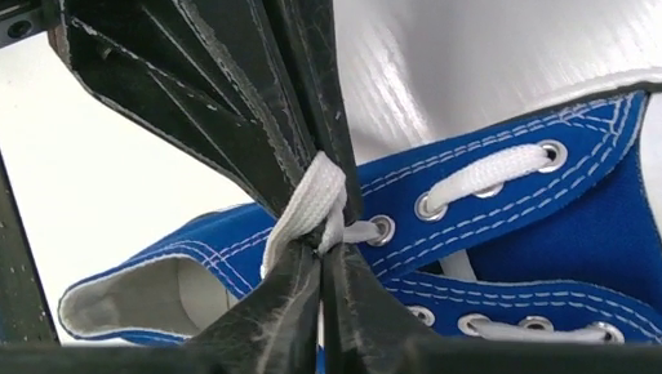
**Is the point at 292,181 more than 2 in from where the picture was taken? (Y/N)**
Y

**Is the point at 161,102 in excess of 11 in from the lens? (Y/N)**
N

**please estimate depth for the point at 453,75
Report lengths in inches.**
7.9 in

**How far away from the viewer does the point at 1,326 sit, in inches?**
15.5 in

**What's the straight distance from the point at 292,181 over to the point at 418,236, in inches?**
1.8 in

